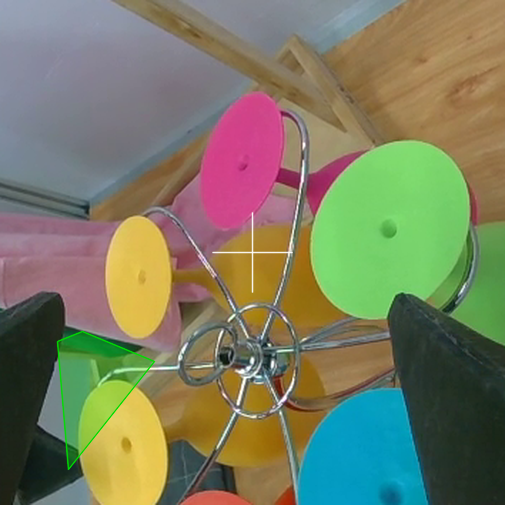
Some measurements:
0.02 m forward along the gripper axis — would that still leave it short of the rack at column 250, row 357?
yes
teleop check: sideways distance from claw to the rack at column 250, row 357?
right 0.007 m
